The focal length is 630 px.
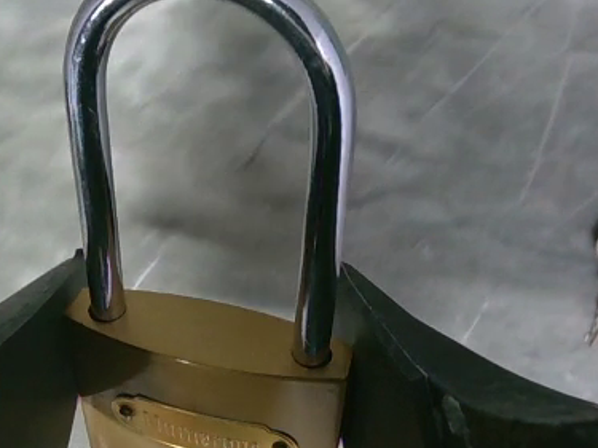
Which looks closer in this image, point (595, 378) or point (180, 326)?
point (180, 326)

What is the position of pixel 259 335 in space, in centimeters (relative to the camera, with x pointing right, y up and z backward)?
(-0.8, -2.1, -11.7)

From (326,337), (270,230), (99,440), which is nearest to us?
(326,337)

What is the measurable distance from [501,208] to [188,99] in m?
0.074

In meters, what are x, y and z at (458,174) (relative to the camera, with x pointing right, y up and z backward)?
(0.035, 0.011, -0.142)

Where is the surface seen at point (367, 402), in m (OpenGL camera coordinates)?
(0.011, -0.028, -0.102)

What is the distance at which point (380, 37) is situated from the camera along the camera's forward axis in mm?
124

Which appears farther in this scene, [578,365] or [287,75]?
[578,365]

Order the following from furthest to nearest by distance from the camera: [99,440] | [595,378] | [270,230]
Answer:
[595,378]
[270,230]
[99,440]

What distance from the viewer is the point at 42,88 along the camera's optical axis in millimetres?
138

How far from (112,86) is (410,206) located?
0.241ft

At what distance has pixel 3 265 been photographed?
0.177 metres

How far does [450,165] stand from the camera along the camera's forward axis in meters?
0.141

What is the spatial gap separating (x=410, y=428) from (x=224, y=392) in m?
0.047

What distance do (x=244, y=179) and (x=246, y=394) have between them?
0.054 m

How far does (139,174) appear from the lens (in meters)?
0.151

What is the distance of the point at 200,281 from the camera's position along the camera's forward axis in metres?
0.172

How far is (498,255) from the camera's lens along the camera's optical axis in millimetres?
156

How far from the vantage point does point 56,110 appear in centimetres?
14.1

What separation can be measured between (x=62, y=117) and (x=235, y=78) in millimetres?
44

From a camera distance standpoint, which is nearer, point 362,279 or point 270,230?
point 362,279

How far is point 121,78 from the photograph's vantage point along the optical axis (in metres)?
0.134

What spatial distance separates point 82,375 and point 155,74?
0.213 feet
